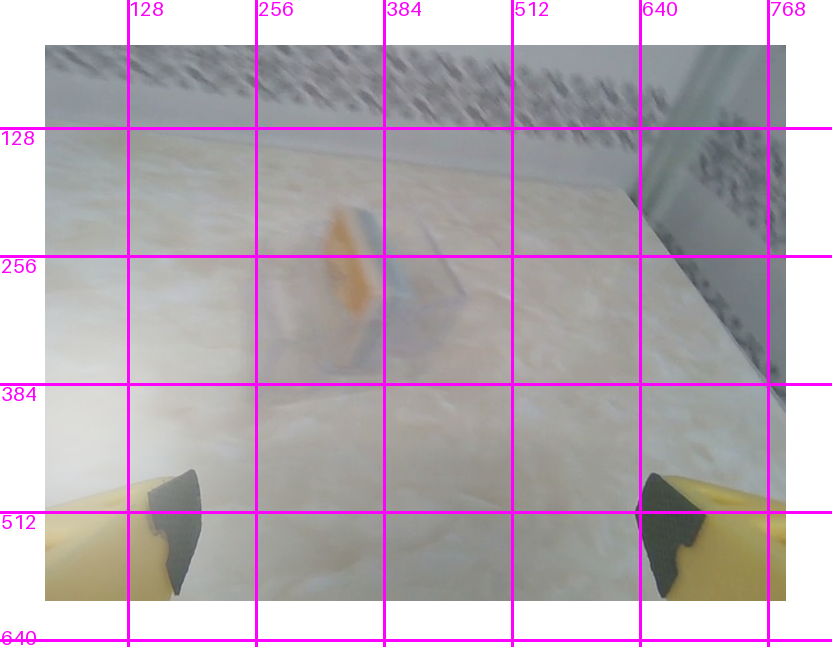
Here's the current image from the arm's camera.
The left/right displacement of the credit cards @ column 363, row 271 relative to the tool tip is 27 millimetres left.
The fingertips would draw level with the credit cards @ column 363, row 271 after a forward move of 161 millimetres.
